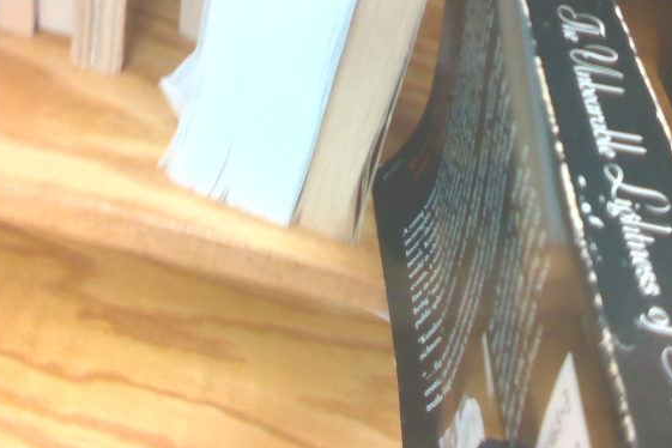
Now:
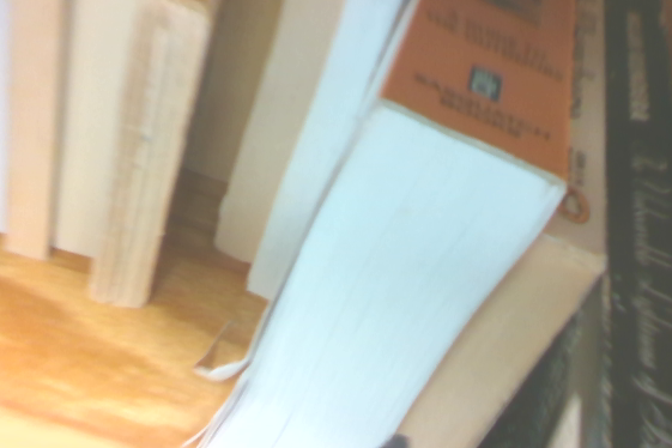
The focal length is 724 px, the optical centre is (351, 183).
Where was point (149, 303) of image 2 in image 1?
[124, 70]
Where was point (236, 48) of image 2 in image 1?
out of view
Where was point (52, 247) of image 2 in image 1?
[37, 25]
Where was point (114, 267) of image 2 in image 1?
[89, 28]
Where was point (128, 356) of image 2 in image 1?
[109, 107]
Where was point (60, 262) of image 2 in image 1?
[46, 40]
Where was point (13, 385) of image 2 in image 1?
[12, 121]
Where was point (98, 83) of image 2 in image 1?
out of view
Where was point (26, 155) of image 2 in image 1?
out of view
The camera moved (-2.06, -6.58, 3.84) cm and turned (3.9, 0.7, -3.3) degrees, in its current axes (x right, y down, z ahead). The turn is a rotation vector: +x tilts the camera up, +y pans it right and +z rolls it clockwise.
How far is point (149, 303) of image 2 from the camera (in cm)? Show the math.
In image 1: (124, 70)
Lens distortion: small
With the camera's turn undone = (124, 70) rotated by (-3.9, -0.7, 3.3) degrees = (122, 107)
Shift in y = 107 − 303 = -196 px
Pixels from centre = 107 − 183 = -76 px
Depth = (focal length × move down − pixels from centre × move ahead) ÷ shift = (724 × (-6.58) − (-76) × 3.84) ÷ (-196) = (-4763.92 − (-291.84)) ÷ (-196) = -4472.08 ÷ (-196) = 22.8 cm
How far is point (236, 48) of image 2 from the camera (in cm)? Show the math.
In image 1: out of view, so can't triangulate
Depth ≈ 20.4 cm
